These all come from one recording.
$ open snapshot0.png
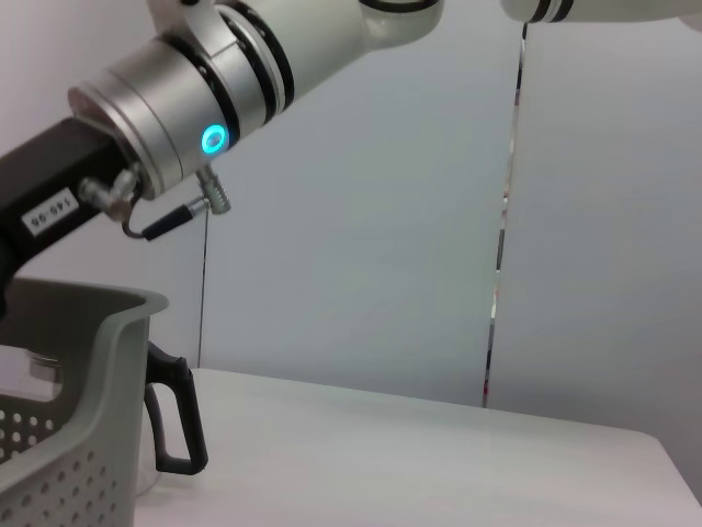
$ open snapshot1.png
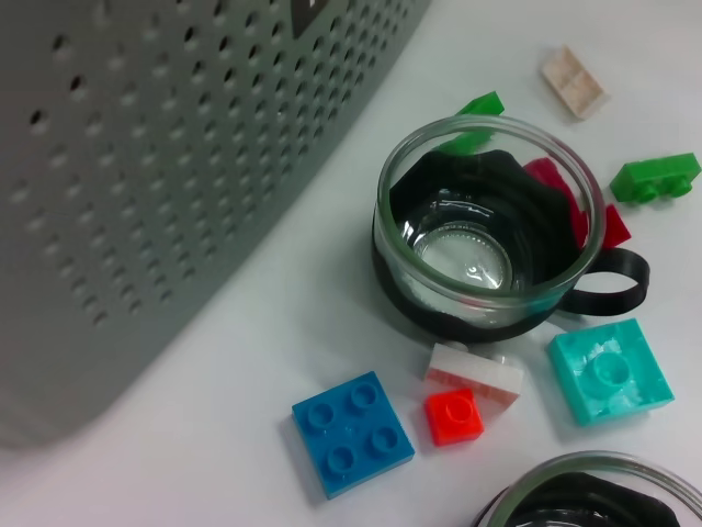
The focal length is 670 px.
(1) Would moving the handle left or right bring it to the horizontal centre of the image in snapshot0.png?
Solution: right
